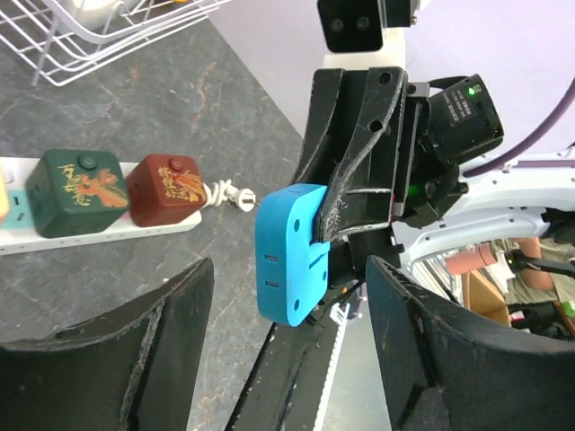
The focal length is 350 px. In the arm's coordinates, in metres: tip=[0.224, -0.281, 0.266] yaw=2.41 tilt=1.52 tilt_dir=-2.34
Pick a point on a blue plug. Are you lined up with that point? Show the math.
Blue plug: pixel (288, 252)
Where the gripper would land, going straight down: (280, 264)
Error right in the picture ≈ 0.001 m
Error up in the picture ≈ 0.005 m
Picture right, in the arm's axes = (cos(yaw), sin(yaw)) = (cos(2.41), sin(2.41)) = (-0.744, 0.668)
Picture up, in the arm's axes = (-sin(yaw), cos(yaw)) = (-0.668, -0.744)
Move = error right * picture right + error up * picture up = 0.001 * (-0.744, 0.668) + 0.005 * (-0.668, -0.744) = (-0.004, -0.003) m
Goal = tip + move = (0.224, -0.281) + (-0.004, -0.003) = (0.220, -0.284) m
Distance to move = sqrt((-0.004)^2 + (-0.003)^2) = 0.005 m
Lined up (within 0.02 m)? 0.005 < 0.02, so yes
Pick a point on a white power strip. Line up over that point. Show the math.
White power strip: pixel (99, 238)
Where the gripper would land, going straight down: (280, 264)
Error right in the picture ≈ -0.026 m
Error up in the picture ≈ 0.108 m
Picture right, in the arm's axes = (cos(yaw), sin(yaw)) = (cos(2.41), sin(2.41)) = (-0.744, 0.668)
Picture up, in the arm's axes = (-sin(yaw), cos(yaw)) = (-0.668, -0.744)
Move = error right * picture right + error up * picture up = -0.026 * (-0.744, 0.668) + 0.108 * (-0.668, -0.744) = (-0.053, -0.098) m
Goal = tip + move = (0.224, -0.281) + (-0.053, -0.098) = (0.171, -0.379) m
Distance to move = sqrt((-0.053)^2 + (-0.098)^2) = 0.111 m
Already lined up (within 0.02 m)? 0.111 >= 0.02, so no
